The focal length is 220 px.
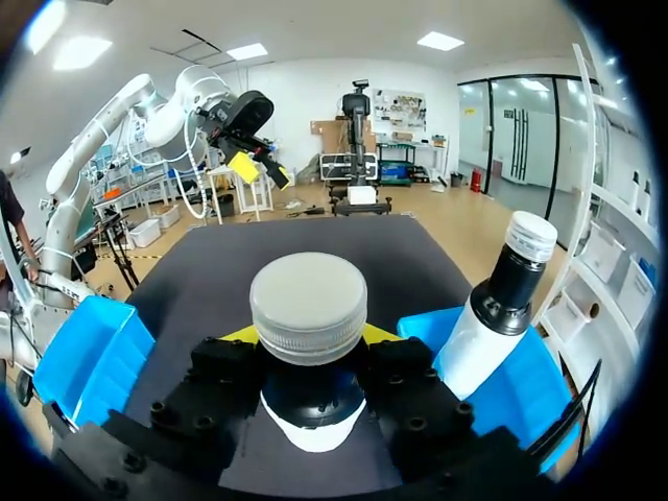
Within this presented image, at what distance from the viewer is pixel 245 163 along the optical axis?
0.26 m

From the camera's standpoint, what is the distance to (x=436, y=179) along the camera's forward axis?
3.85 metres

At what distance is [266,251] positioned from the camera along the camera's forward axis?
1.556 ft

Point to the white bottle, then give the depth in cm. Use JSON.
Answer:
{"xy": [314, 428], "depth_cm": 8.0}

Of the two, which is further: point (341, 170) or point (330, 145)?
point (330, 145)

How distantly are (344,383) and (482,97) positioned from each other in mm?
4880

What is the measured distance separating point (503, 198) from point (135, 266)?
5.47 metres

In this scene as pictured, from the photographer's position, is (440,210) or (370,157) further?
(370,157)

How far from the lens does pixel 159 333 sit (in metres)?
0.26

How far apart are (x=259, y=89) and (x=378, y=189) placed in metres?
2.98

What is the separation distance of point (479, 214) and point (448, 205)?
506 millimetres

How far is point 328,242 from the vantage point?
494mm

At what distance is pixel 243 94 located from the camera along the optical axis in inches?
10.85

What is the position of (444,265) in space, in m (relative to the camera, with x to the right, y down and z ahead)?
(0.243, 0.042, 0.391)

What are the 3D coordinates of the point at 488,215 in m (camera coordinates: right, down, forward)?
(2.407, -0.418, 2.504)

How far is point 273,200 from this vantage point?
321.9 centimetres

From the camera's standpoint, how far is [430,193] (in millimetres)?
3290
